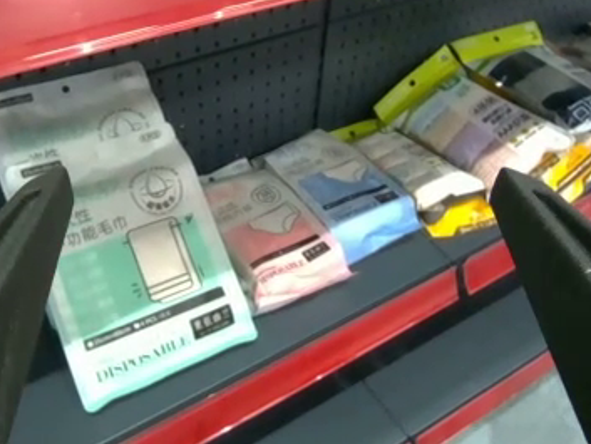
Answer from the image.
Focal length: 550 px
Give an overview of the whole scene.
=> A dark shelf with a red front edge holds a row of flat plastic packages in mint green, pink, blue, yellow and other colours. Behind them is a dark perforated panel, and part of another red-edged shelf is visible below. Two black gripper fingers reach in from the left and right sides.
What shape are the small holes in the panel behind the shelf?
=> Small and round
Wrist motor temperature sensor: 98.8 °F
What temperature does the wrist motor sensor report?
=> 98.8 °F
For this image, is the camera closer to the mint-green flat pouch at 128,258 or not, when compared with the point at 364,87? Yes or no?
=> Yes.
Distance of the point at 422,411 from the lens (mm)? No need to be exact. Don't use digits.
=> Nine hundred fifty-five millimetres.
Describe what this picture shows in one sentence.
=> A row of packaged goods in plastic pouches sits on a dark store shelf with red edging, seen between two black gripper fingers.
which is nearer, the point at 533,0 or the point at 113,111
=> The point at 113,111.
